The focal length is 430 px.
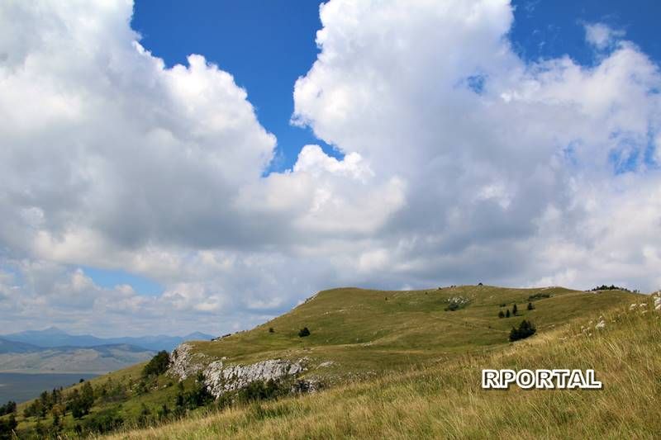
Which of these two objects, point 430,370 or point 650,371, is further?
point 430,370

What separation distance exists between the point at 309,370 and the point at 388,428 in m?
53.0

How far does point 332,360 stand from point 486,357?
143 feet

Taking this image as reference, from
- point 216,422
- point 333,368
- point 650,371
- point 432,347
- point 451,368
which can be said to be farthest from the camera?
point 432,347

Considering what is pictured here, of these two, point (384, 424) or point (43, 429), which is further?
point (43, 429)

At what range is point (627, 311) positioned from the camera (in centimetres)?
1716

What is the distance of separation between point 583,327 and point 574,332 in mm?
542

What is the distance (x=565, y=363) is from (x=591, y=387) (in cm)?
271

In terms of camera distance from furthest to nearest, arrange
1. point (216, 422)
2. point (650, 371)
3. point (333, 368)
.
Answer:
point (333, 368)
point (216, 422)
point (650, 371)

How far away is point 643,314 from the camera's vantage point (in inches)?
611

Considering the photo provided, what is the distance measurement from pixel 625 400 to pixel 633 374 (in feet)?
5.36

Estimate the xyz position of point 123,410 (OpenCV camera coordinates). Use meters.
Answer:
(-33.48, 30.88, 69.88)

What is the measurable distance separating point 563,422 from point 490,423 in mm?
1130

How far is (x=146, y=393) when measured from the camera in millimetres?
78562

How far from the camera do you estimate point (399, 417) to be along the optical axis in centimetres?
917

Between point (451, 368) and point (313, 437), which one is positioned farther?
point (451, 368)

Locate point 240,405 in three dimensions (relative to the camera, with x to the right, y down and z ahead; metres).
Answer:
(-3.40, 6.99, 16.23)

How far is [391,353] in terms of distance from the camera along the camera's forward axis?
59.7 m

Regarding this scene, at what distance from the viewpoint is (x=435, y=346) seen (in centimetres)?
6812

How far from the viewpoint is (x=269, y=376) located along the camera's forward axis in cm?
6259

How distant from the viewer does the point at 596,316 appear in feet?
62.4

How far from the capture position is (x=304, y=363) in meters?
60.7

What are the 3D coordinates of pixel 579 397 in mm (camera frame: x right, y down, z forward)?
(4492, 3203, 7789)
